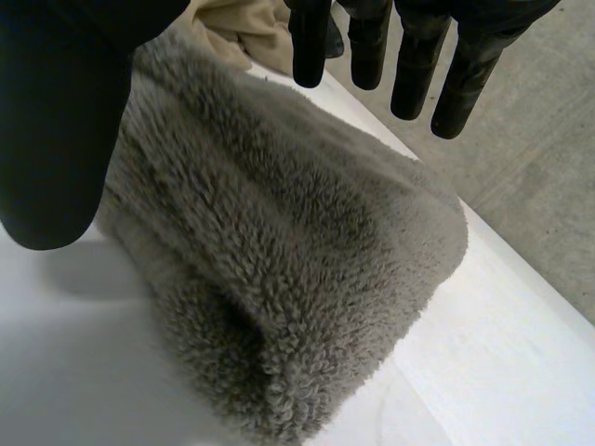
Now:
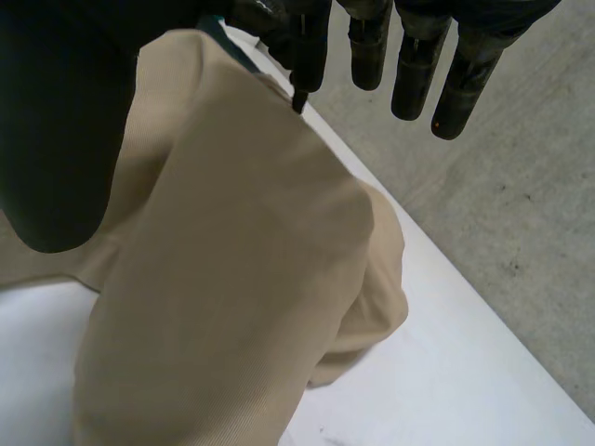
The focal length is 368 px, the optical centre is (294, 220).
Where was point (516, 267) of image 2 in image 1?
out of view
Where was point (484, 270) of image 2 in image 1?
[577, 278]
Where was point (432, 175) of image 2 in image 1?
[508, 173]
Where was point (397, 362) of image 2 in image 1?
[539, 379]
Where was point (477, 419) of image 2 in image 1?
out of view
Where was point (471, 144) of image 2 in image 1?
[555, 138]
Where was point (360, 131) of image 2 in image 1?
[421, 131]
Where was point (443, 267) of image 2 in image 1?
[531, 273]
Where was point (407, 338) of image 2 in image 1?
[536, 351]
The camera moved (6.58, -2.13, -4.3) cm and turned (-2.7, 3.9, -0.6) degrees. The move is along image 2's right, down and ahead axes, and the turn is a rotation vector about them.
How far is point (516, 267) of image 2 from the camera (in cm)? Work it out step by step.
Match in image 1: out of view, so can't triangulate
Estimated depth ≈ 60.7 cm
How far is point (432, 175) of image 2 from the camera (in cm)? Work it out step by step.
Match in image 1: (508, 173)
Lens distortion: small
Without the rotation = (508, 173) rotated by (2.7, -3.9, 0.6) degrees = (478, 159)
Shift in x = 478 - 432 = 46 px
Pixels from centre = 478 - 294 = 184 px
Depth = (focal length × move right - pixels from centre × move ahead) / shift = (368 × 6.58 - 184 × (-4.3)) / 46 = (2421.44 - (-791.2)) / 46 = 3212.64 / 46 = 69.8 cm
